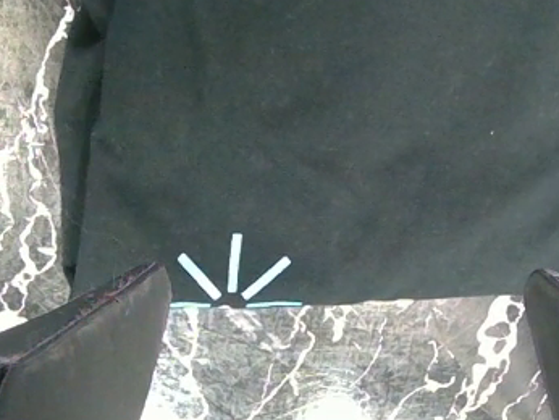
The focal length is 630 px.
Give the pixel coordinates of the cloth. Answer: (401, 50)
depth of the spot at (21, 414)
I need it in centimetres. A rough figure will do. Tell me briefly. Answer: 9cm or so.
